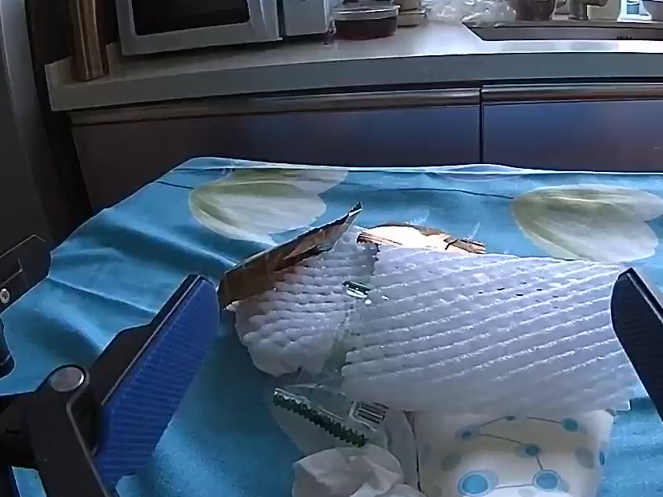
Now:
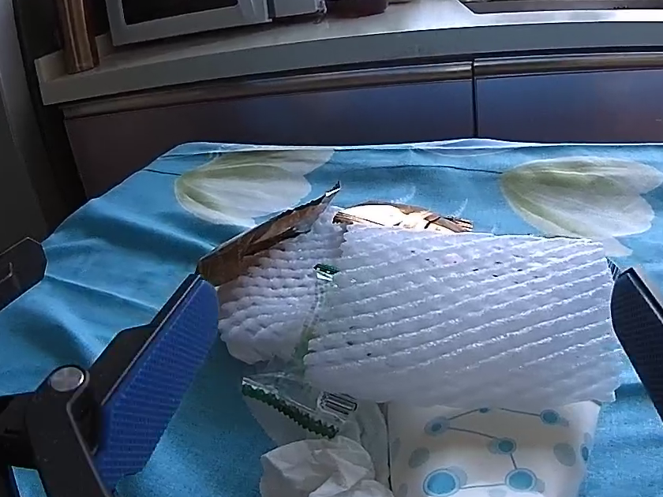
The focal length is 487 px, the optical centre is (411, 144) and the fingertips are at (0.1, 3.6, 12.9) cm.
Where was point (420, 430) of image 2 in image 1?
[450, 436]
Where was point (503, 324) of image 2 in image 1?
[529, 338]
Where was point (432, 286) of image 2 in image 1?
[462, 303]
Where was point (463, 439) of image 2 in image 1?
[493, 444]
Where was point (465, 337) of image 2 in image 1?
[495, 350]
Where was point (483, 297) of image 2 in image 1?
[510, 314]
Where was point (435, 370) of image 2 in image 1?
[467, 380]
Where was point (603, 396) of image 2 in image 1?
[619, 405]
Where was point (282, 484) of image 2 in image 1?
[317, 490]
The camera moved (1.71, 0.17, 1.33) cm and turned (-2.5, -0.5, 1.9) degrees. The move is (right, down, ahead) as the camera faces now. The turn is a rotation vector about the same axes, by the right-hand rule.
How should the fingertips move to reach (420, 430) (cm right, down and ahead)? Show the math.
Match in image 1: (450, 436)
Lens distortion: too large to triangulate
Depth: about 15.4 cm
Right of the camera: about 0.3 cm
Down from the camera: about 10.3 cm
Offset = (right, down, depth) - fingertips = (0.3, 10.3, 15.4) - (0.1, 3.6, 12.9) = (0.2, 6.7, 2.5) cm
Would the fingertips close on that exact spot? no
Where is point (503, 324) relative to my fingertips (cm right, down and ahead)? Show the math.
Match in image 1: (529, 338)
Lens distortion: too large to triangulate
Depth: about 16.4 cm
Right of the camera: about 3.3 cm
Down from the camera: about 6.5 cm
Offset = (right, down, depth) - fingertips = (3.3, 6.5, 16.4) - (0.1, 3.6, 12.9) = (3.2, 2.9, 3.5) cm
Would the fingertips close on that exact spot? no
